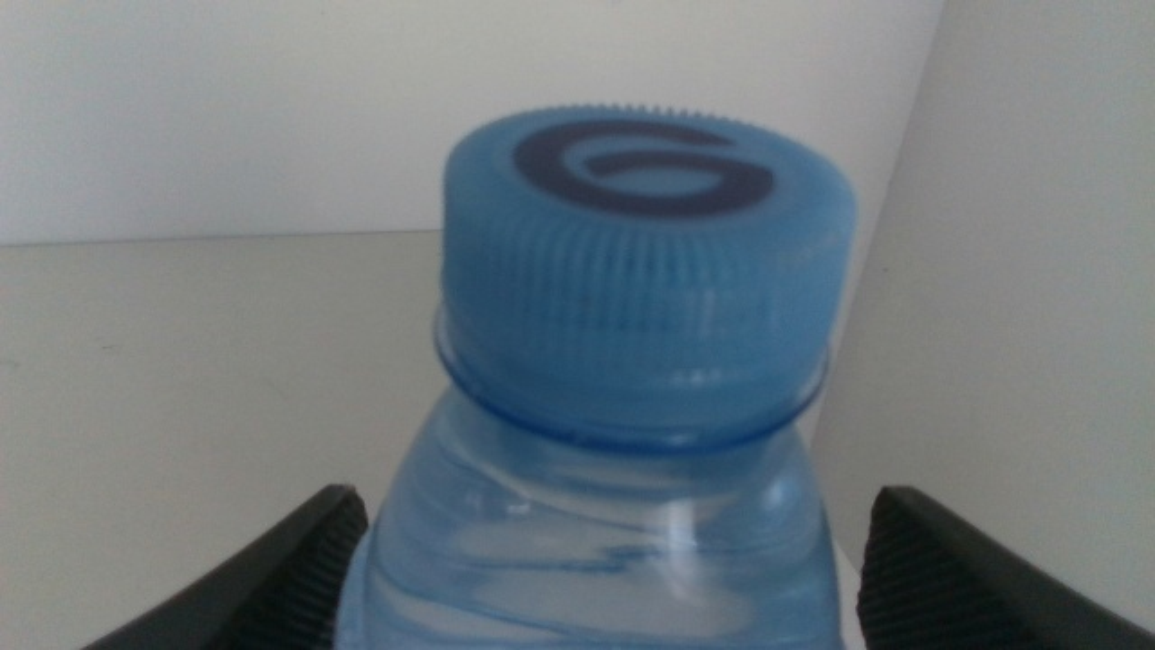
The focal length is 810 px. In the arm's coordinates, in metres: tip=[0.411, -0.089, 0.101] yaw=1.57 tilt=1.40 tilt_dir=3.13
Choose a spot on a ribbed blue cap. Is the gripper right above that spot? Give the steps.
Ribbed blue cap: at (648, 271)
Where the gripper would land: below the image
Offset right in the image ≈ 0.034 m
Offset up in the image ≈ 0.270 m
Image right, in the arm's axes = (cos(yaw), sin(yaw)) = (cos(1.57), sin(1.57)) = (0.001, 1.000)
Image up, in the arm's axes = (-sin(yaw), cos(yaw)) = (-1.000, 0.001)
Move = offset right × image right + offset up × image up = 0.034 × (0.001, 1.000) + 0.270 × (-1.000, 0.001) = (-0.270, 0.034) m
Target = tip + move = (0.411, -0.089) + (-0.270, 0.034) = (0.141, -0.055) m
Length of the move = √((-0.270)² + 0.034²) = 0.272 m
Lined up (within 0.02 m)? 0.272 ≥ 0.02, so no
